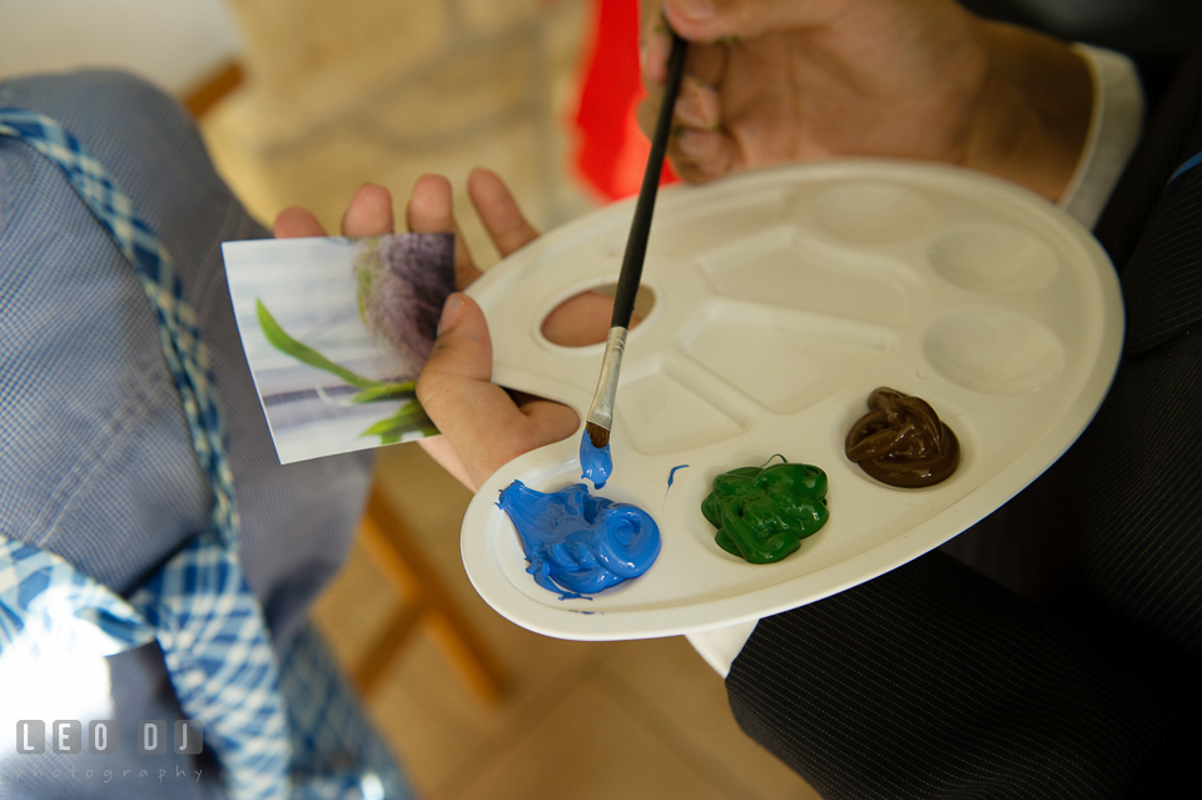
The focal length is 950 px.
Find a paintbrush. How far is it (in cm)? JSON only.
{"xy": [634, 253], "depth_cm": 40.7}
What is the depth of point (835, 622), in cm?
33.9
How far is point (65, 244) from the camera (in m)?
0.396
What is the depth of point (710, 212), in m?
0.497
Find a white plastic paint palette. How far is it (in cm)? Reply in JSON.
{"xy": [798, 372], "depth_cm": 40.4}
